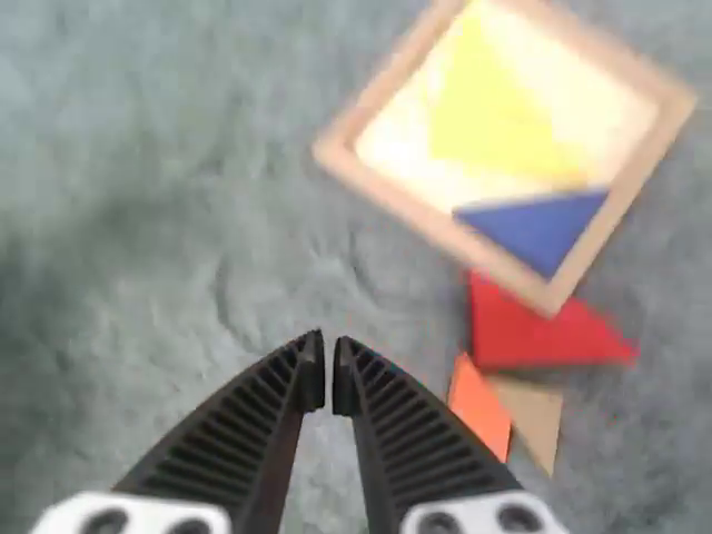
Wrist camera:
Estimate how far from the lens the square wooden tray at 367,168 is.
Approximately 8.9 in.

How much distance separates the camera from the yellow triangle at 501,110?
Approximately 9.1 in.

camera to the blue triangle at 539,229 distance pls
Approximately 8.8 in.

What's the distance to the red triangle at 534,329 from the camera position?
Approximately 8.3 in.

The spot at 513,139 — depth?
Approximately 9.0 in.

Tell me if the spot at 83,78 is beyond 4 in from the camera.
Yes.

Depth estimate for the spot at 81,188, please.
Approximately 9.0 in.

